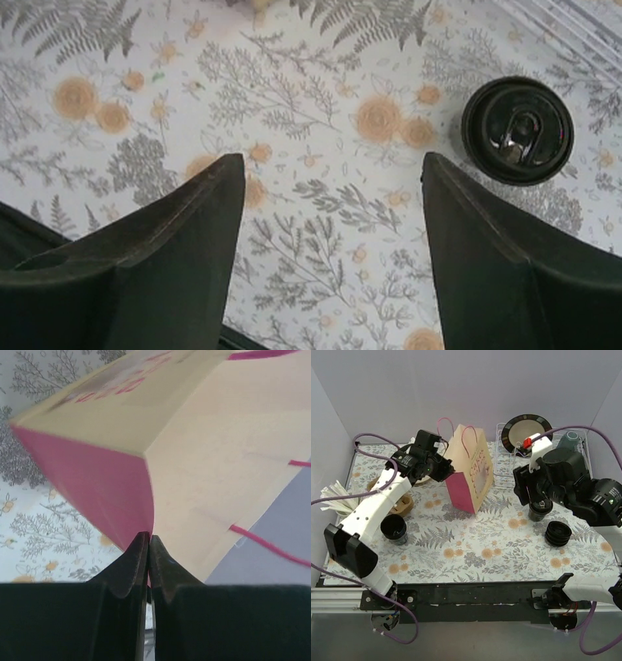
Question: Must the end effector translate rightward to align with the little cup seen at (519, 130)? Answer yes or no.
Answer: yes

Question: Give the depth of the little cup seen at (519, 130) relative to the camera.
Answer: approx. 410 millimeters

